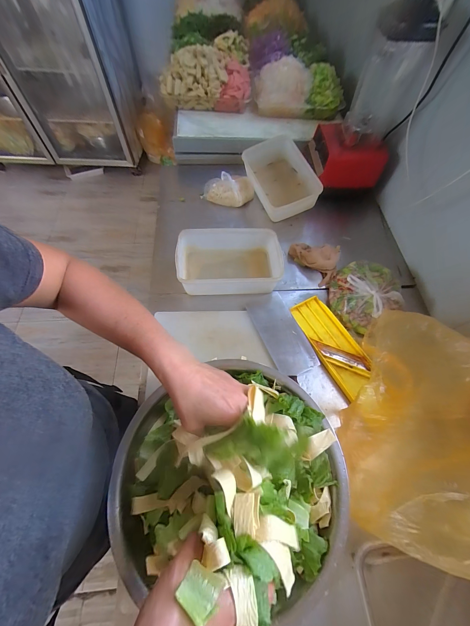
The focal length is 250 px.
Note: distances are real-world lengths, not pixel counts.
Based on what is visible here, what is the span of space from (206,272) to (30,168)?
1954 mm

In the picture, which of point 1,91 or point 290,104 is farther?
point 1,91

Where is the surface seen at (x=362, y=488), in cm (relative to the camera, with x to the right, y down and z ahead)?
(25.3, 34.8, 49.1)

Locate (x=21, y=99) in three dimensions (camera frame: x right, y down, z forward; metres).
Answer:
(-1.214, -1.213, 1.403)

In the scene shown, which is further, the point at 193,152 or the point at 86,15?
the point at 86,15

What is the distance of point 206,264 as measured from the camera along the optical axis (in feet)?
2.485

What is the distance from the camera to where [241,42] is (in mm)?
1025

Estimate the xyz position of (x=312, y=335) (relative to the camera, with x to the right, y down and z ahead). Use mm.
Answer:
(200, 58, 641)

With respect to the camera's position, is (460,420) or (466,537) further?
(460,420)

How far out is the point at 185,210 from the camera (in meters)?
0.905

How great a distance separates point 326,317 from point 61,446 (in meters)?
0.614

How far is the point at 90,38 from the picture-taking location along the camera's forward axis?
1.299 metres

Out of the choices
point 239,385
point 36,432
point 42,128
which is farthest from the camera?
point 42,128

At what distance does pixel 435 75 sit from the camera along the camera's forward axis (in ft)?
2.040

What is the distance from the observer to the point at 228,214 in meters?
0.875

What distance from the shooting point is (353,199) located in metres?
0.834

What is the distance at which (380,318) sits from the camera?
0.587 metres

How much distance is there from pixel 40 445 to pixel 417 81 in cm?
105.7

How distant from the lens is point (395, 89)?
0.686m

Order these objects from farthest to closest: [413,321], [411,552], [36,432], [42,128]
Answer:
[42,128]
[413,321]
[411,552]
[36,432]

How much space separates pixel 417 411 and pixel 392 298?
0.288 m

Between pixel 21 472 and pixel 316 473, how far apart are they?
1.305 feet

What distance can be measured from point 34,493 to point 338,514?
41.2 cm
